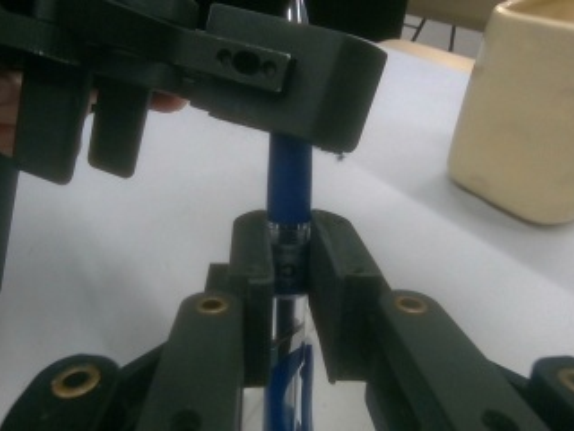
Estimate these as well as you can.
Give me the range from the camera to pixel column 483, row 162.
Its depth is about 25.4 cm.
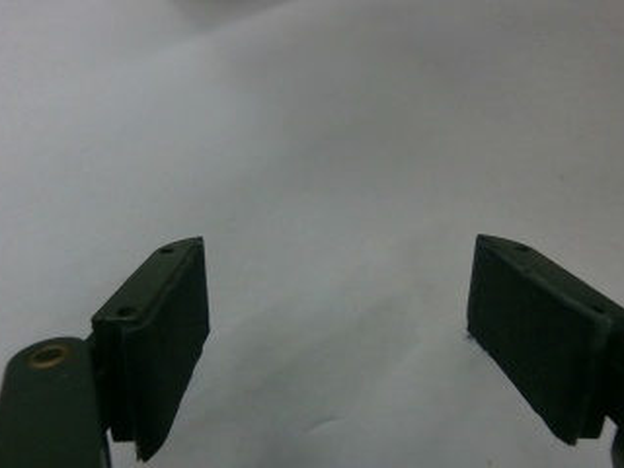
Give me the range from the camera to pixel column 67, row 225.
Its depth is about 14.0 cm.
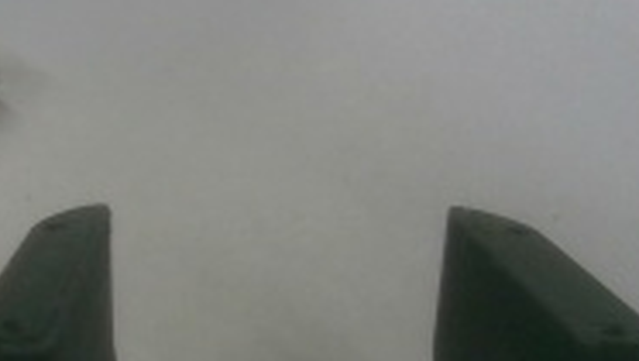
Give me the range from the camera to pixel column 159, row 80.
Its depth is about 18.4 cm.
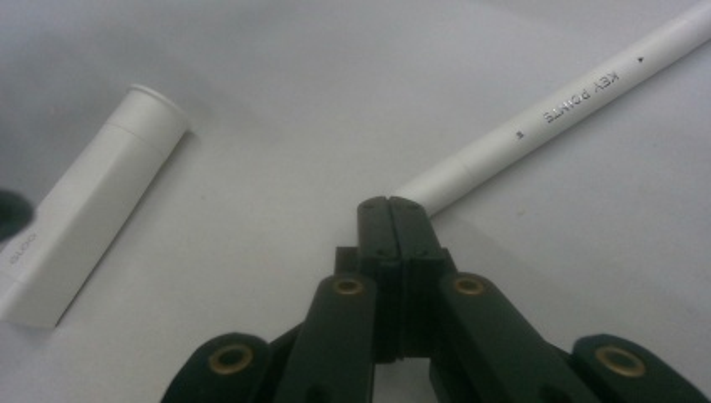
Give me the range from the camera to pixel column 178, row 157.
Its depth is about 15.3 cm.
